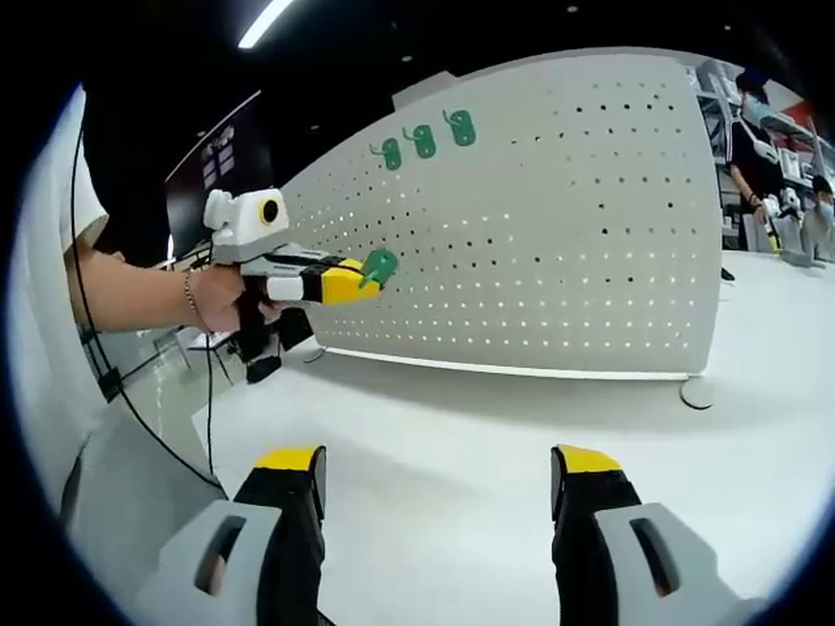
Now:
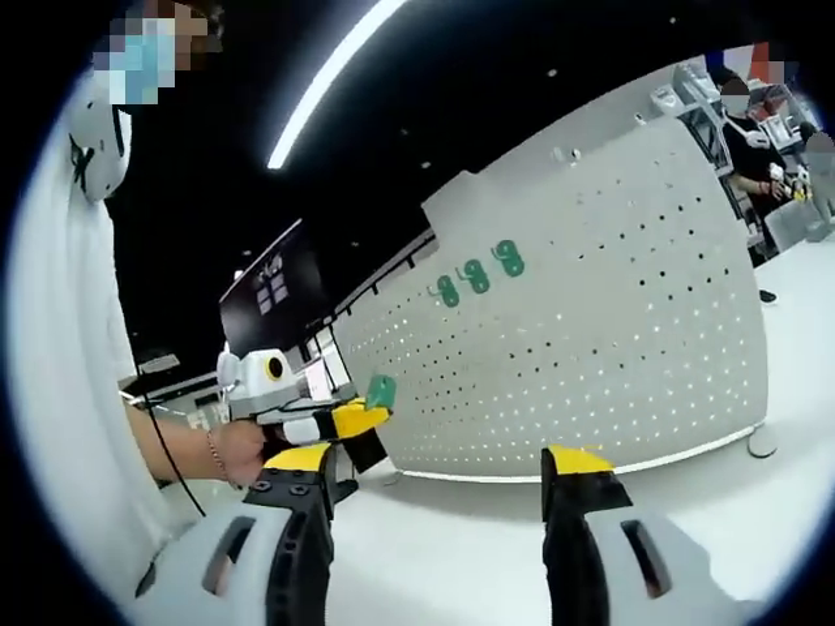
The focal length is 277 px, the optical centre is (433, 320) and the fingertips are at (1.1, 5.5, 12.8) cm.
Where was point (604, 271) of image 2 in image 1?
[559, 161]
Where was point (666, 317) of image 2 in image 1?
[616, 225]
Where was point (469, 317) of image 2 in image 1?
[409, 185]
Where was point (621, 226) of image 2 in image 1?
[587, 124]
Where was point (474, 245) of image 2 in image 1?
[428, 112]
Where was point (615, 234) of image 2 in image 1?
[579, 129]
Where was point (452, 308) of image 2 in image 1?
[392, 172]
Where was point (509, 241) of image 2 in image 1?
[465, 113]
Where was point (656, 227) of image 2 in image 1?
[625, 136]
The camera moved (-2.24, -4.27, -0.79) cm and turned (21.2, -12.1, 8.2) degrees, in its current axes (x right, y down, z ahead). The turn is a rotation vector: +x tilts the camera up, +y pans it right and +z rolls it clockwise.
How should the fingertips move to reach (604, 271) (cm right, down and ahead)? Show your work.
In image 1: (559, 161)
Lens distortion: too large to triangulate
Depth ≈ 24.7 cm
Right of the camera ≈ 17.9 cm
Down from the camera ≈ -5.1 cm
Offset = (right, down, depth) − fingertips = (17.9, -5.1, 24.7) − (1.1, 5.5, 12.8) = (16.8, -10.6, 11.9) cm
Is that point where the fingertips would close? no
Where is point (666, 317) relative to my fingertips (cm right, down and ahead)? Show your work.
In image 1: (616, 225)
Lens distortion: too large to triangulate
Depth ≈ 21.1 cm
Right of the camera ≈ 24.0 cm
Down from the camera ≈ -0.3 cm
Offset = (right, down, depth) − fingertips = (24.0, -0.3, 21.1) − (1.1, 5.5, 12.8) = (22.9, -5.8, 8.3) cm
Is that point where the fingertips would close? no
